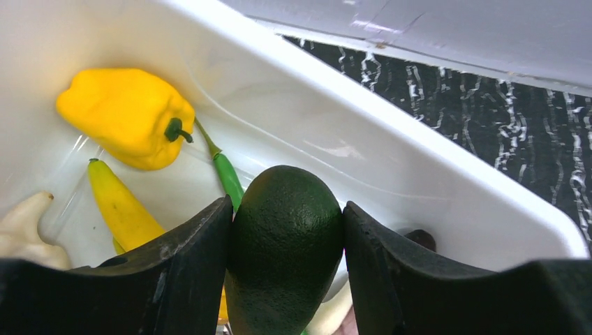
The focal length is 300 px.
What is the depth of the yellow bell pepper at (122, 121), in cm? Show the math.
Real span: about 6.7 cm
Endpoints: (103, 147), (157, 76)
Span in the image = sqrt((157 - 103)^2 + (147 - 76)^2) = 89 px
Distance from the camera = focal length * real span / span in the image = 300 * 6.7 / 89 = 22.6 cm
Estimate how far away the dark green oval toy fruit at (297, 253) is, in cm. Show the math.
Real span: about 4.8 cm
Endpoints: (229, 247), (340, 258)
Span in the image = sqrt((340 - 229)^2 + (258 - 247)^2) = 112 px
Distance from the camera = focal length * real span / span in the image = 300 * 4.8 / 112 = 12.9 cm
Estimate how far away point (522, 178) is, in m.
0.40
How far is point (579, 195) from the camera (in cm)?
43.1
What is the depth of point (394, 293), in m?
0.07
